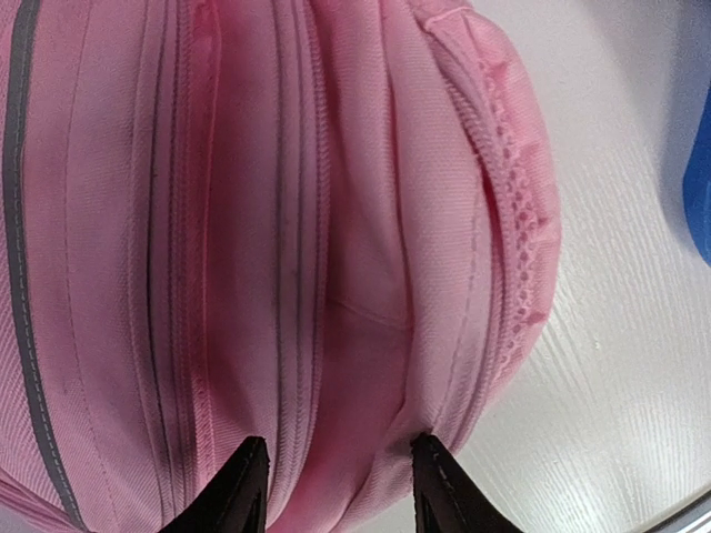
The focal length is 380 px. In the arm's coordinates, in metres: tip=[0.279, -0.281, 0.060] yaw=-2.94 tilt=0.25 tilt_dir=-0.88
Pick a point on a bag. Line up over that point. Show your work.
Bag: pixel (282, 219)
Spot straight below the gripper: (350, 434)
Error right in the picture ≈ -0.017 m
Error up in the picture ≈ 0.061 m
Picture right, in the arm's axes = (cos(yaw), sin(yaw)) = (cos(-2.94), sin(-2.94)) = (-0.980, -0.200)
Picture up, in the arm's axes = (-sin(yaw), cos(yaw)) = (0.200, -0.980)
Move = error right × picture right + error up × picture up = -0.017 × (-0.980, -0.200) + 0.061 × (0.200, -0.980) = (0.029, -0.056) m
Target = tip + move = (0.279, -0.281) + (0.029, -0.056) = (0.308, -0.337) m
Distance to move = √(0.029² + (-0.056)²) = 0.063 m
Lined up to begin with (within 0.02 m)? 0.063 ≥ 0.02, so no
